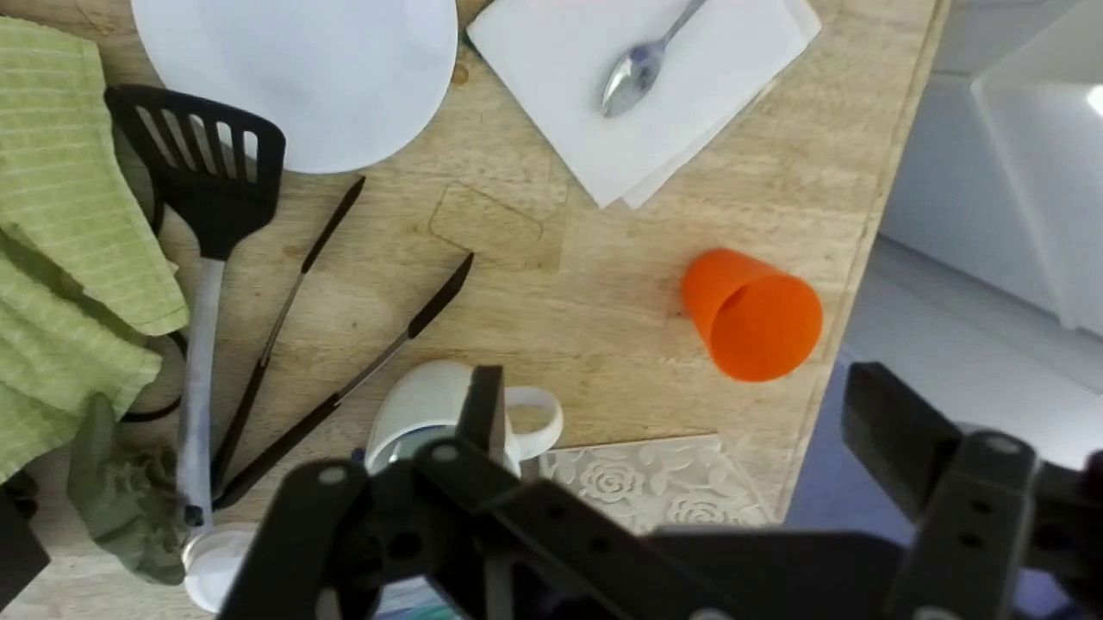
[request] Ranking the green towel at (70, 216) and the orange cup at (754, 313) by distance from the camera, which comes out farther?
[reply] orange cup
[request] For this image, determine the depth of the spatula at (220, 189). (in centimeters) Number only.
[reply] 38.2
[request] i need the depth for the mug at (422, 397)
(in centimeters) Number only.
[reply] 38.5
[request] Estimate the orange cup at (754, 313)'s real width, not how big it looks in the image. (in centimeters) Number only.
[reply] 10.1
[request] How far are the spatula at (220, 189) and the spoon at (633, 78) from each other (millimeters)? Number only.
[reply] 261
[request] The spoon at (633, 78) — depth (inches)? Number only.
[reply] 15.5
